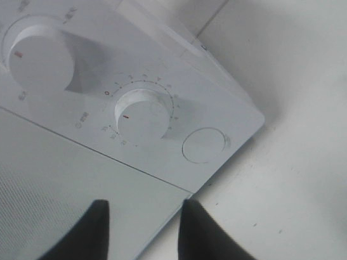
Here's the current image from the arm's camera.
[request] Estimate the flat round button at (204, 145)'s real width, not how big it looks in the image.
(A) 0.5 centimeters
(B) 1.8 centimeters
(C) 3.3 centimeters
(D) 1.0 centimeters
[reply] (C)
